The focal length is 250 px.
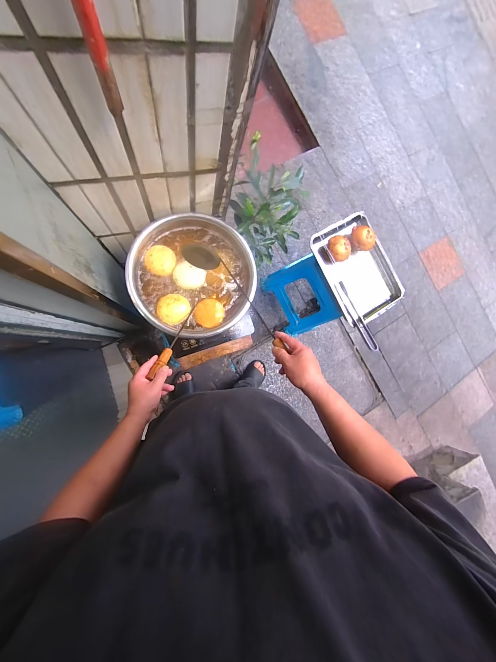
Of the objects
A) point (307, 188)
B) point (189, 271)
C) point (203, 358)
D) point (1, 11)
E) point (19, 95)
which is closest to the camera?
point (1, 11)

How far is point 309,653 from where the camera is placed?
148 mm

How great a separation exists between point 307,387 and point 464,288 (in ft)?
6.207

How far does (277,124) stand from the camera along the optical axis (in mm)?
1545

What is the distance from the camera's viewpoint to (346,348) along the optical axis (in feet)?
4.986

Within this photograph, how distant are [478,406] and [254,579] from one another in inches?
84.95

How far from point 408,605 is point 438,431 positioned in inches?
74.77

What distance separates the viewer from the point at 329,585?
17.8cm

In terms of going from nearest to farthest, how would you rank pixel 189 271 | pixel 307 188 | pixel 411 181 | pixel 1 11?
pixel 1 11, pixel 189 271, pixel 307 188, pixel 411 181

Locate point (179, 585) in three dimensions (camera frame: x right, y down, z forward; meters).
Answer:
(-0.050, 0.187, 0.186)

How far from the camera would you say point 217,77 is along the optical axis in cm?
38.8

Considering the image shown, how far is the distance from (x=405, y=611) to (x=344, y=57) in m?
2.482

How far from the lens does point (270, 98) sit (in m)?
1.676

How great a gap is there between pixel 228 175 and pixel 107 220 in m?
0.345

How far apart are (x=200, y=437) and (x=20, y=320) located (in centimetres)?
43.1

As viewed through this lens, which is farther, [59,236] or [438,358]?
[438,358]

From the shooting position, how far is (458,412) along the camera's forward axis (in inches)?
65.03

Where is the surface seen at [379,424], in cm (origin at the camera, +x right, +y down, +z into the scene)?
(78.7, 56.2, 152.4)

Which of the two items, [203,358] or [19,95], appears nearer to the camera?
[19,95]

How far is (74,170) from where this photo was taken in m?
0.495

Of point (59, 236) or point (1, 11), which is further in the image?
point (59, 236)

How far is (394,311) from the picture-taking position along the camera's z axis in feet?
5.259

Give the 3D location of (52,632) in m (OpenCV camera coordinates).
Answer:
(-0.135, 0.208, 0.176)
